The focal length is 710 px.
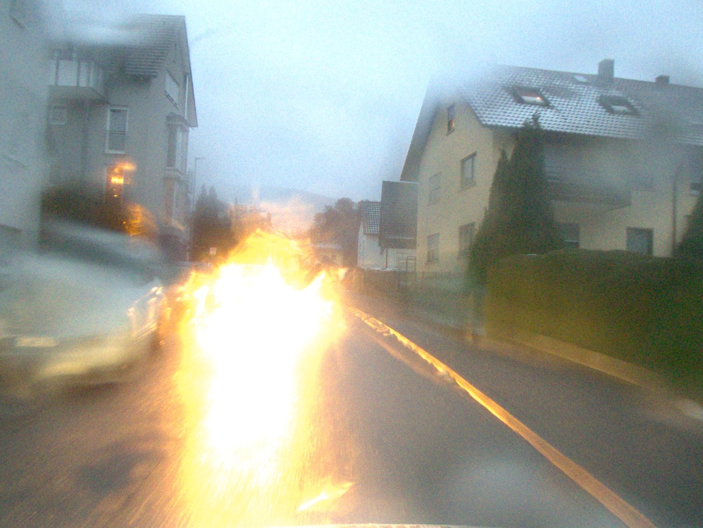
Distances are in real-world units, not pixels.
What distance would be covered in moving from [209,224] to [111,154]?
40232mm

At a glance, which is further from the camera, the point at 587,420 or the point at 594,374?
the point at 594,374

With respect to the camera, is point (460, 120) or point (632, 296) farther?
point (460, 120)

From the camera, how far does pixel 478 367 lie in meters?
10.6

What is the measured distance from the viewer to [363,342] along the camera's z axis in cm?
1456

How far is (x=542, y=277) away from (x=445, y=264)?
19.7 metres

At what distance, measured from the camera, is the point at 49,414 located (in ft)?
23.8

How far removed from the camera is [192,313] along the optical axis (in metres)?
16.5

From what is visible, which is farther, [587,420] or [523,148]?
[523,148]

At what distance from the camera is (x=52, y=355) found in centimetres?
905

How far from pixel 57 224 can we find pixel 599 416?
622 inches

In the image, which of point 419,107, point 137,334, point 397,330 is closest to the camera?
point 137,334

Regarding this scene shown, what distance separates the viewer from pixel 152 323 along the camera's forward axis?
11655 millimetres

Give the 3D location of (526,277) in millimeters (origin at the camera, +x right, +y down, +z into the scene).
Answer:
(3481, 260, 14218)

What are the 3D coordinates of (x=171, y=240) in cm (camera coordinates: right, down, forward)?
(-983, -119, 3917)

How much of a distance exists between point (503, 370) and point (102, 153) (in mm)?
29486

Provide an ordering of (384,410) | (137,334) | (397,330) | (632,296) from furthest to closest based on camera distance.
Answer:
(397,330) > (137,334) > (632,296) > (384,410)

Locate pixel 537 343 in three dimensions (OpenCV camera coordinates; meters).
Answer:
(3.58, 1.46, 13.75)

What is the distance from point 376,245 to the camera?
6934 centimetres

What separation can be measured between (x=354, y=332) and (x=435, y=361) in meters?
4.97

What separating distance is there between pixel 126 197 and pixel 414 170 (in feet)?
48.2

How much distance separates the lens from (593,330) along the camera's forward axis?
10.9 metres

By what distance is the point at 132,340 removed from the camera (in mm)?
10084
